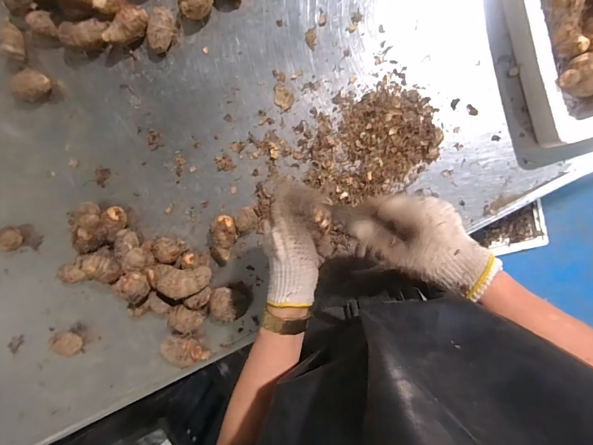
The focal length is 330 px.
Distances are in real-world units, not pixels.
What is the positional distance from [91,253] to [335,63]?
50.0 centimetres

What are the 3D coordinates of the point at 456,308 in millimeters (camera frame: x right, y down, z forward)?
(140, 76, 293)

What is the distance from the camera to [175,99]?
547mm

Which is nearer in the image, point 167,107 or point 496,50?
point 496,50

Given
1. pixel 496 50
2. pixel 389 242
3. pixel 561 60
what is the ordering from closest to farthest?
1. pixel 389 242
2. pixel 561 60
3. pixel 496 50

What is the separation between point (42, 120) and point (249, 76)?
38.0cm

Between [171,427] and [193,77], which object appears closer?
[193,77]

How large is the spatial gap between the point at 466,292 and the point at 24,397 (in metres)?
0.832

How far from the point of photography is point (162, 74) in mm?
545

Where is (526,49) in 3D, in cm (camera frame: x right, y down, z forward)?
(30.6, -22.9, 44.5)

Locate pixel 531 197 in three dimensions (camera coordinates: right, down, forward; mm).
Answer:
(352, -37, 500)

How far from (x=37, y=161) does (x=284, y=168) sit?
456mm

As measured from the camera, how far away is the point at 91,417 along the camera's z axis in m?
0.642

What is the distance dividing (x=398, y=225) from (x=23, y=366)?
0.749 m

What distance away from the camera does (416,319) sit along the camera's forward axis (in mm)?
296

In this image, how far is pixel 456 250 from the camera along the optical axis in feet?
1.081

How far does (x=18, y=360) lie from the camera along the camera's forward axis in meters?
0.636

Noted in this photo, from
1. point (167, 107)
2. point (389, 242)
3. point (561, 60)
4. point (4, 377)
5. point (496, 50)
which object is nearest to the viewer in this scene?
point (389, 242)

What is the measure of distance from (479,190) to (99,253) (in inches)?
24.75

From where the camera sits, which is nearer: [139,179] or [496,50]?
[496,50]

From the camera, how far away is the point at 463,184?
511 mm

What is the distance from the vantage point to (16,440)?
67.7 cm

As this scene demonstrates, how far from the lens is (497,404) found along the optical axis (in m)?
0.224
